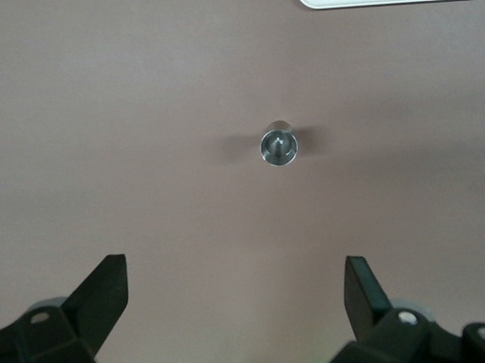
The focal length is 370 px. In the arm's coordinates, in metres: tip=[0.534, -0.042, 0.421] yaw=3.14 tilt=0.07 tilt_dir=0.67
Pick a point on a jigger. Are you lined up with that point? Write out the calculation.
Jigger: at (278, 144)
Going straight down, the gripper lands at: (263, 155)
Error right in the image: about 0.019 m
Error up in the image: about 0.015 m
Image right, in the arm's axes = (cos(yaw), sin(yaw)) = (cos(3.14), sin(3.14)) = (-1.000, 0.002)
Image up, in the arm's axes = (-sin(yaw), cos(yaw)) = (-0.002, -1.000)
Move = error right * image right + error up * image up = 0.019 * (-1.000, 0.002) + 0.015 * (-0.002, -1.000) = (-0.019, -0.015) m
Target = tip + move = (0.534, -0.042) + (-0.019, -0.015) = (0.515, -0.057) m
Length of the move = sqrt((-0.019)^2 + (-0.015)^2) = 0.024 m
Lined up (within 0.02 m)? 0.024 >= 0.02, so no
